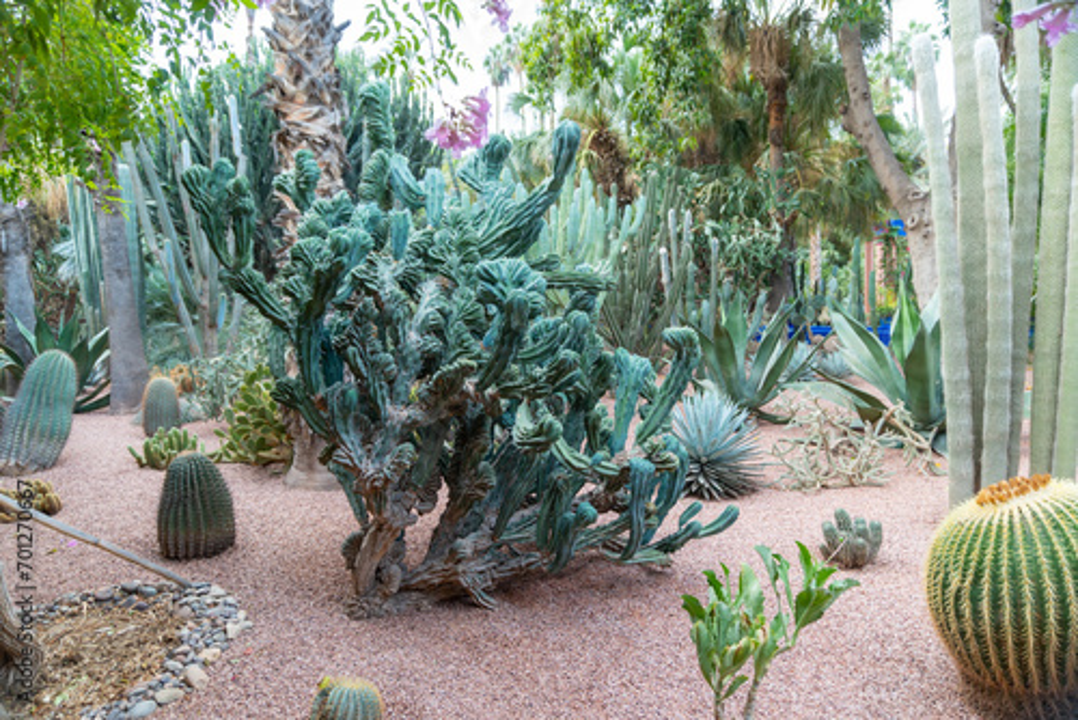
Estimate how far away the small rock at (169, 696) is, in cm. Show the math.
Opposite edges: (155, 700), (183, 689)
True size ≈ 8.1 cm
Size in pixels = √((183 − 155)² + (700 − 689)²) = 30 px
Focal length ≈ 740 px
Depth = focal length × true size / size in pixels = 740 × 8.1 / 30 = 199.8 cm
